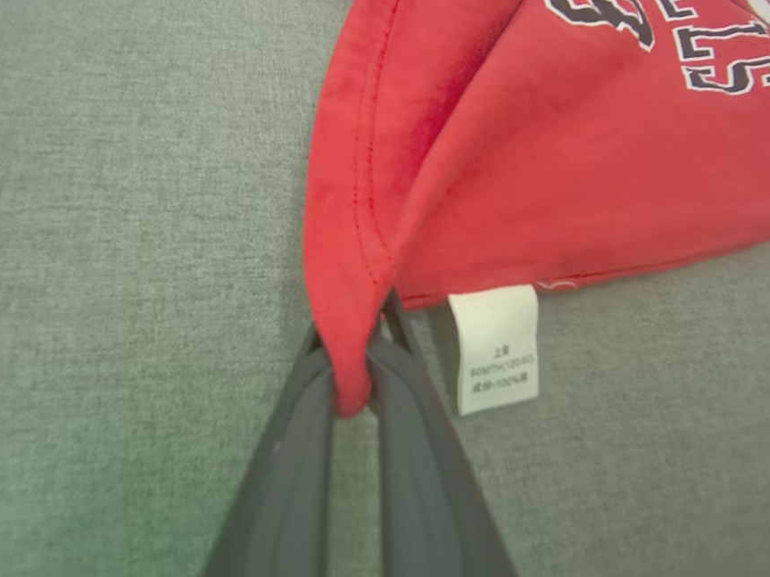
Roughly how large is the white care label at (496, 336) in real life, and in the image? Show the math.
Physical size ~ 3.3 cm
Edges: (492, 290), (502, 405)
Size in the image = sqrt((502 - 492)**2 + (405 - 290)**2) = 115 px
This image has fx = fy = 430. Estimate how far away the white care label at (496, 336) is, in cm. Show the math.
Depth = focal length * physical size / size in the image = 430 * 3.3 / 115 = 12.3 cm
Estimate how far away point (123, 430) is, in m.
0.097
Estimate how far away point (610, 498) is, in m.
0.113
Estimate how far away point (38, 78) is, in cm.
14.1
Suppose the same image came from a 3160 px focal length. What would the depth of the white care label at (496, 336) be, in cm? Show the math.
Depth = focal length * physical size / size in the image = 3160 * 3.3 / 115 = 90.7 cm
